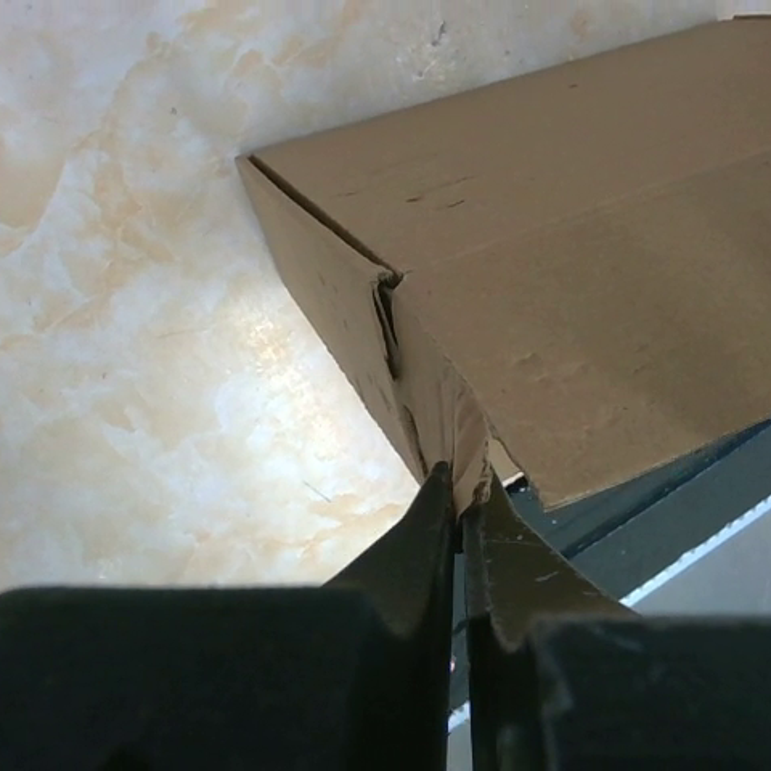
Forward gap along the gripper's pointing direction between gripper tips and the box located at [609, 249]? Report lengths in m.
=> 0.041 m
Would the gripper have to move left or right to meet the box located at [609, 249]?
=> right
